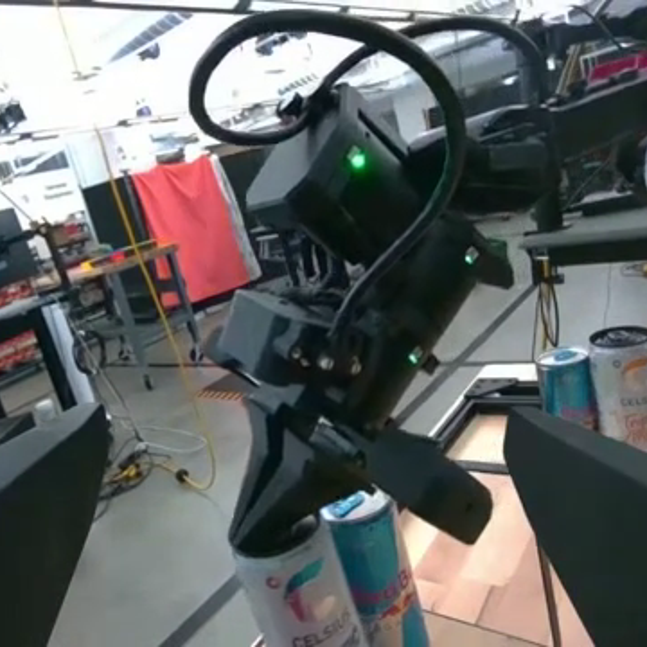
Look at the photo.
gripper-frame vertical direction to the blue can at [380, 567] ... down
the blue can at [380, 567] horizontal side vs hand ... right
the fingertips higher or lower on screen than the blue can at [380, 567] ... higher
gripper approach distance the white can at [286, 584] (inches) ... 6.0
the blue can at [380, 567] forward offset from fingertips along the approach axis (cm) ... 19.0
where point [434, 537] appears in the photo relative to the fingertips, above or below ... below
